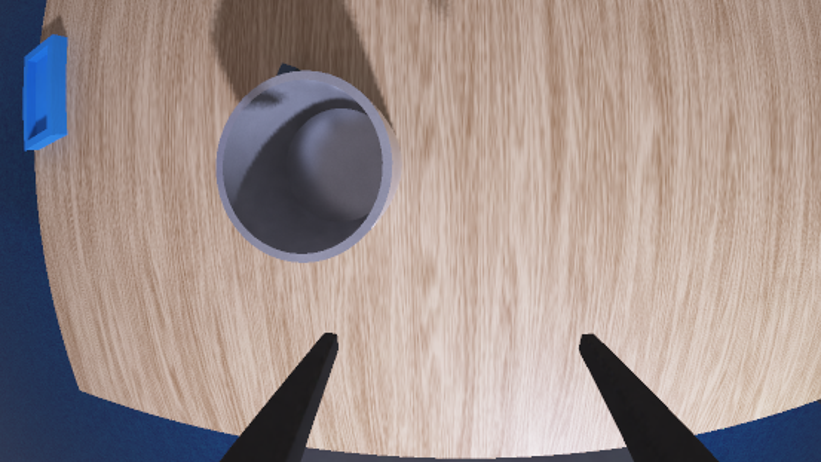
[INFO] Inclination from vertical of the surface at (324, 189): 90°
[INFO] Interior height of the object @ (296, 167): 5.8 cm
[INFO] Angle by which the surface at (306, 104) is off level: 85°
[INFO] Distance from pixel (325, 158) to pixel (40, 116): 27.3 cm
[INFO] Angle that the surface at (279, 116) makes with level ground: 85°
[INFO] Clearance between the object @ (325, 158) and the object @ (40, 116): 20.5 cm
